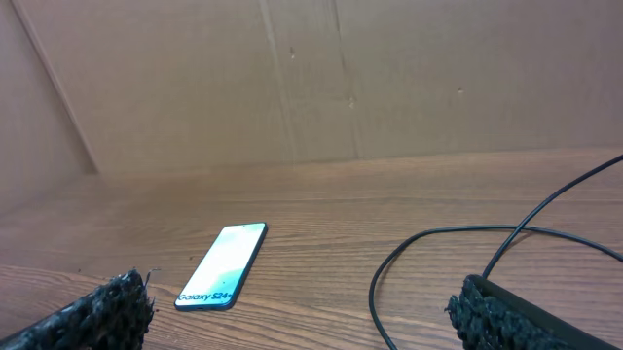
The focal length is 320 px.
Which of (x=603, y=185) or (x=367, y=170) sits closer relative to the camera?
(x=603, y=185)

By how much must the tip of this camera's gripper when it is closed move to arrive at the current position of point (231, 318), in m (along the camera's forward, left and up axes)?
(0.244, 0.083, -0.121)

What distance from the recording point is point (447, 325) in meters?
0.278

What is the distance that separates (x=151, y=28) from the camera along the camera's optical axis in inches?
27.39

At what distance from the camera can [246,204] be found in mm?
573

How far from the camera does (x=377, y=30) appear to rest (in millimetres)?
540

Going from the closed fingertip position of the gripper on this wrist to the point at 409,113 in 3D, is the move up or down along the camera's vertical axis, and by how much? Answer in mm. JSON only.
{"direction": "up", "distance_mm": 146}

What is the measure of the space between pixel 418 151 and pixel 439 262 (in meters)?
0.299

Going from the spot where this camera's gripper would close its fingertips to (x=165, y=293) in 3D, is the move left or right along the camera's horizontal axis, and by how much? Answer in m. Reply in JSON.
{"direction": "left", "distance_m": 0.181}

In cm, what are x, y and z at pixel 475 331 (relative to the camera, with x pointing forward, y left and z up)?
(8.7, -4.6, -4.4)

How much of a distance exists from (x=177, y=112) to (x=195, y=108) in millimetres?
58

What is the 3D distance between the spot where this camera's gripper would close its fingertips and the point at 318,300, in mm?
261

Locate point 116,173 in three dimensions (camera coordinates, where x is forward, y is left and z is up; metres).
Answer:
(0.945, 0.579, 0.001)

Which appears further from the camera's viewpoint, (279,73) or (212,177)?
(212,177)

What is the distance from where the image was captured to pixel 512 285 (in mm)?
302

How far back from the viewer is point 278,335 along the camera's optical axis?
30.5 centimetres

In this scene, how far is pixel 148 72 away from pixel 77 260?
1.472ft

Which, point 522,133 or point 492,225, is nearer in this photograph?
point 492,225

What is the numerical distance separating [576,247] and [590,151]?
25.2 centimetres

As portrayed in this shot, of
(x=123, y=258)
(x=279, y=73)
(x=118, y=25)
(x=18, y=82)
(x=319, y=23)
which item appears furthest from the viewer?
(x=18, y=82)

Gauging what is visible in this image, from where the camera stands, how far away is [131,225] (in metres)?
0.599

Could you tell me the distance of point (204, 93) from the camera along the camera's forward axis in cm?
71.9

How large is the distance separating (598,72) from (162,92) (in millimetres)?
837

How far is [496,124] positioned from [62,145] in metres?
1.133

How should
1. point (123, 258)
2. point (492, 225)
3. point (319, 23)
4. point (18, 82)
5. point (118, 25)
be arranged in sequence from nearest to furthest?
point (492, 225), point (123, 258), point (319, 23), point (118, 25), point (18, 82)

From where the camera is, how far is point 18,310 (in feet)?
1.420

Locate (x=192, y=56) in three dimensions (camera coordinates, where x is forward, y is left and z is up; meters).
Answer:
(0.689, 0.255, 0.257)
